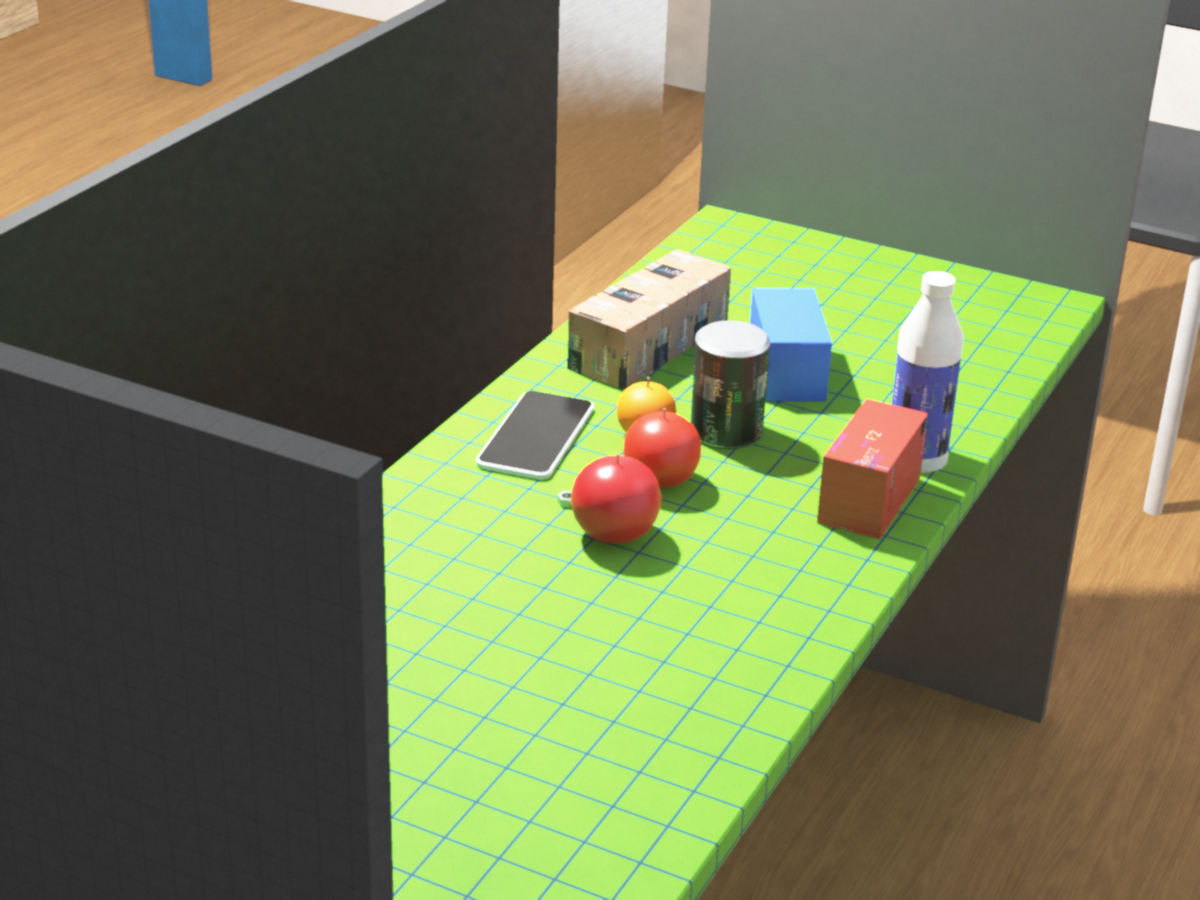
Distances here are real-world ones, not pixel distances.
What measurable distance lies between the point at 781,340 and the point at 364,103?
519 millimetres

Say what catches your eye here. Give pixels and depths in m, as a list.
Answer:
- phone (535,435): 2.067 m
- box (872,468): 1.903 m

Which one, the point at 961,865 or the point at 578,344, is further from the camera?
the point at 961,865

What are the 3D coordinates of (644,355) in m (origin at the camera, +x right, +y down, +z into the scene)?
(0.047, -0.099, 2.181)

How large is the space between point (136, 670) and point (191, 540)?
0.323 feet

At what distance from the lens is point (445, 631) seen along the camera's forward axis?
1788 mm

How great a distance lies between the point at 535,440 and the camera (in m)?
2.06

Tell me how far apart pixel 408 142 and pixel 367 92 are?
0.12 m

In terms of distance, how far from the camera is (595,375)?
2.18 metres

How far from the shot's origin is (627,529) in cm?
188.0

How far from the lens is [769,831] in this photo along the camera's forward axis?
2504 mm

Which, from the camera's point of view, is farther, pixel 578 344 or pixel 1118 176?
pixel 1118 176

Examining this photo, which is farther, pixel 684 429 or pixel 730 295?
pixel 730 295

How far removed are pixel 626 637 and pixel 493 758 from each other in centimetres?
20.0

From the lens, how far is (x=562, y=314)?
12.069 ft

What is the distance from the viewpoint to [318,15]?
5.02 meters

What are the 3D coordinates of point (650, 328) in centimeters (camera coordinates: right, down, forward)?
(5.3, -12.7, 217.3)

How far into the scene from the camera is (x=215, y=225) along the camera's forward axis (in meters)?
2.04
